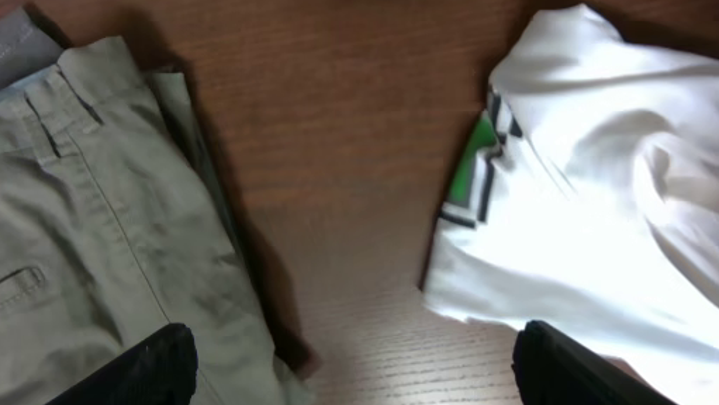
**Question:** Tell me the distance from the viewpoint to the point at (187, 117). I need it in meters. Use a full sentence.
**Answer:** The distance from the camera to the point at (187, 117) comes out to 0.321m.

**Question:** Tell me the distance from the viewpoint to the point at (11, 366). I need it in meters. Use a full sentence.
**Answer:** The distance from the camera to the point at (11, 366) comes out to 0.257m.

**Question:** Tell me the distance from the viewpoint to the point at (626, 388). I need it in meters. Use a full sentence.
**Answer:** The distance from the camera to the point at (626, 388) comes out to 0.066m.

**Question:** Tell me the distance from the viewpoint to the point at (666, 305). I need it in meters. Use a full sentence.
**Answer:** The distance from the camera to the point at (666, 305) comes out to 0.276m.

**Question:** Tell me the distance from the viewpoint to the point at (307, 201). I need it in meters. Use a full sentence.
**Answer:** The distance from the camera to the point at (307, 201) comes out to 0.345m.

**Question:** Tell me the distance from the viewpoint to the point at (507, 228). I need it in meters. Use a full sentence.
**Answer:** The distance from the camera to the point at (507, 228) comes out to 0.302m.

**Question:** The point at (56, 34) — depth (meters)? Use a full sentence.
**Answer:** In camera coordinates, the point at (56, 34) has a depth of 0.343m.

